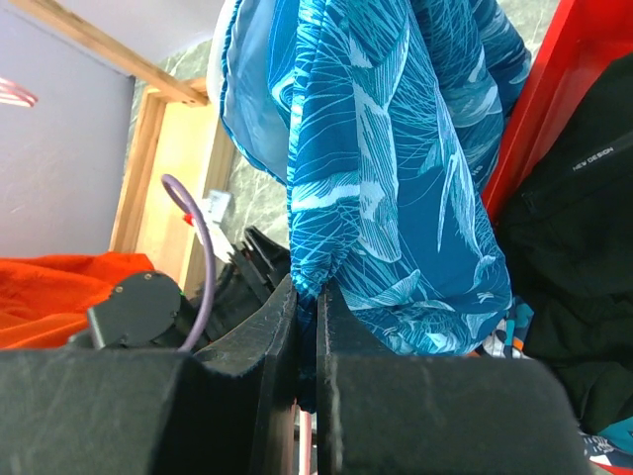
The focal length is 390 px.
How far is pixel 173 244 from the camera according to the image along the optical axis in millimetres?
741

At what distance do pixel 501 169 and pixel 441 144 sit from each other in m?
0.265

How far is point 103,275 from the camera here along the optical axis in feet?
2.310

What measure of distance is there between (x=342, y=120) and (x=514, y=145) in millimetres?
352

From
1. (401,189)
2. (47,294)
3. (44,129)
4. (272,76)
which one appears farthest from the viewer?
(44,129)

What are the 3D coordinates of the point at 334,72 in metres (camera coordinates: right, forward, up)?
(0.003, 0.115, 0.048)

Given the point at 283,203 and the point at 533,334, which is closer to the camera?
the point at 533,334

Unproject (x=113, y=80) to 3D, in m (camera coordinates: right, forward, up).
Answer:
(-0.501, 0.914, 0.367)

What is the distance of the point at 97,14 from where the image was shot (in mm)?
750

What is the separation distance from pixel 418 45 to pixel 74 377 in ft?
0.533

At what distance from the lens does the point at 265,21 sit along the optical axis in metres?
0.141

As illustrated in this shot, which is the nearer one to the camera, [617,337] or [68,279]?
[617,337]

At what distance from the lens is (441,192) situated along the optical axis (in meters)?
0.176

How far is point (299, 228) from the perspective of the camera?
11.7 centimetres

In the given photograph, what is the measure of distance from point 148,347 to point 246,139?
0.191 m

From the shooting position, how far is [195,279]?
0.658 meters

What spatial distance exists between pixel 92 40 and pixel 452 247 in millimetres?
637

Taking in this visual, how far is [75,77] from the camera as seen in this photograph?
33.05 inches

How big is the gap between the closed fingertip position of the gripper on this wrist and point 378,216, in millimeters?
38

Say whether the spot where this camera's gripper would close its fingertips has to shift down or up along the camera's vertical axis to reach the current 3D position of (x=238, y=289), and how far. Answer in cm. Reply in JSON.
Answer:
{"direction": "down", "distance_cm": 3.1}

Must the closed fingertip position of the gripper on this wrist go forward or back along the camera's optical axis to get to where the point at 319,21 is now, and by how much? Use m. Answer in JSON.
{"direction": "back", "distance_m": 0.037}

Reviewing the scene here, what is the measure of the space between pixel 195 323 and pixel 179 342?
0.064 feet

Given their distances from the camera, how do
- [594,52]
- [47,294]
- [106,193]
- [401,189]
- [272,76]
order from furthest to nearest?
[106,193], [47,294], [594,52], [401,189], [272,76]

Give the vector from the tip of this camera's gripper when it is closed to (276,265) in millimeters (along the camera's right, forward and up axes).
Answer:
(-40, 218, -10)

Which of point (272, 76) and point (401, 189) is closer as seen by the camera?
point (272, 76)

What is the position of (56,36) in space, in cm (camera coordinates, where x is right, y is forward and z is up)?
(-56.4, 81.0, 42.0)

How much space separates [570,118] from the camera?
407mm
